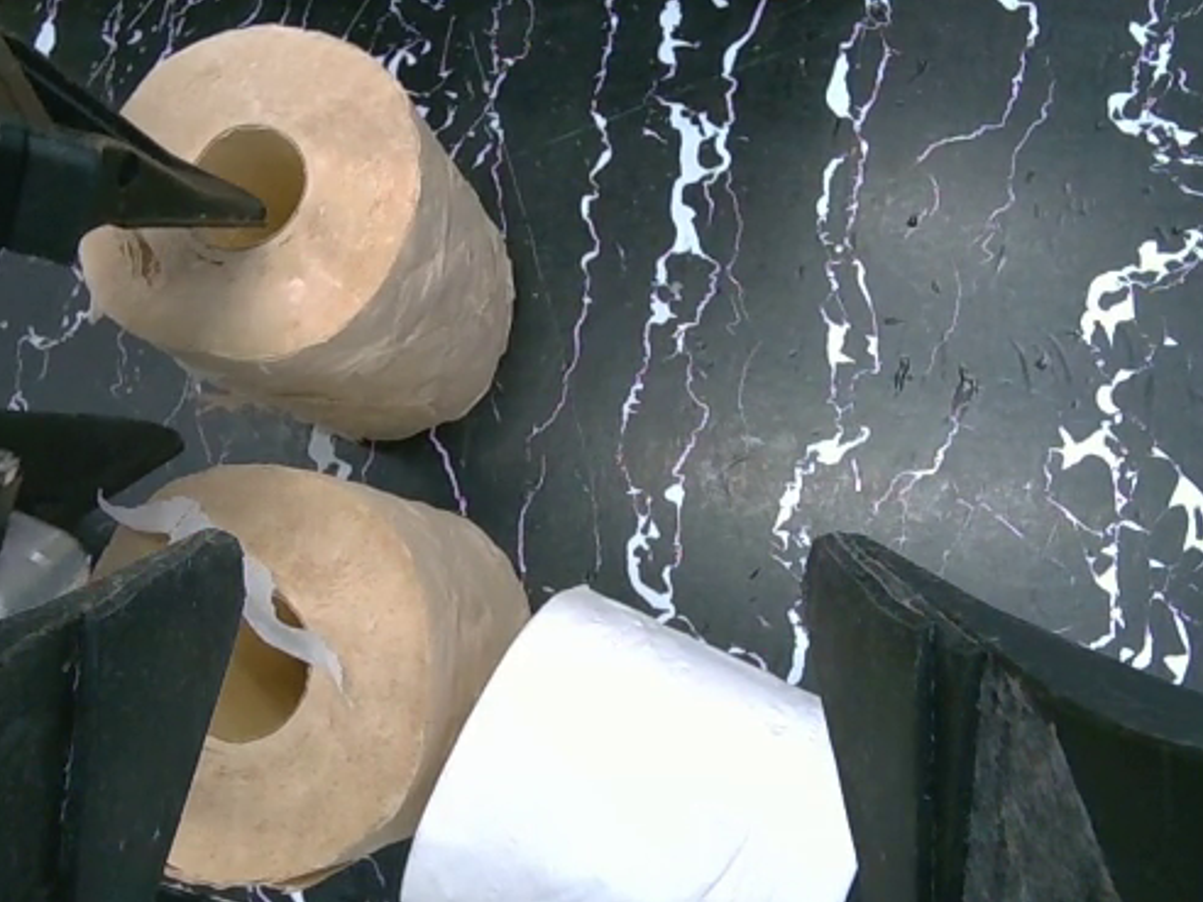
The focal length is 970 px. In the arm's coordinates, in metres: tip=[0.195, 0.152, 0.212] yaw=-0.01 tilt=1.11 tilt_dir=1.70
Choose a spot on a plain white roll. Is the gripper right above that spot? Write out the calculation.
Plain white roll: at (634, 842)
Going straight down, the gripper lands at: (688, 606)
Offset right in the picture ≈ -0.001 m
Offset up in the picture ≈ -0.060 m
Picture right, in the arm's axes = (cos(yaw), sin(yaw)) = (cos(-0.01), sin(-0.01)) = (1.000, -0.010)
Picture up, in the arm's axes = (-sin(yaw), cos(yaw)) = (0.010, 1.000)
Move = offset right × picture right + offset up × picture up = -0.001 × (1.000, -0.010) + (-0.060) × (0.010, 1.000) = (-0.002, -0.060) m
Goal = tip + move = (0.195, 0.152) + (-0.002, -0.060) = (0.193, 0.092) m
Distance to move = √((-0.002)² + (-0.060)²) = 0.060 m
Lined up (within 0.02 m)? 0.060 ≥ 0.02, so no
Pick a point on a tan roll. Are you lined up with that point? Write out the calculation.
Tan roll: at (358, 316)
Going straight down, the gripper lands at: (688, 606)
Offset right in the picture ≈ -0.077 m
Offset up in the picture ≈ 0.077 m
Picture right, in the arm's axes = (cos(yaw), sin(yaw)) = (cos(-0.01), sin(-0.01)) = (1.000, -0.010)
Picture up, in the arm's axes = (-sin(yaw), cos(yaw)) = (0.010, 1.000)
Move = offset right × picture right + offset up × picture up = -0.077 × (1.000, -0.010) + 0.077 × (0.010, 1.000) = (-0.076, 0.078) m
Goal = tip + move = (0.195, 0.152) + (-0.076, 0.078) = (0.119, 0.230) m
Distance to move = √((-0.076)² + 0.078²) = 0.109 m
Lined up (within 0.02 m)? 0.109 ≥ 0.02, so no
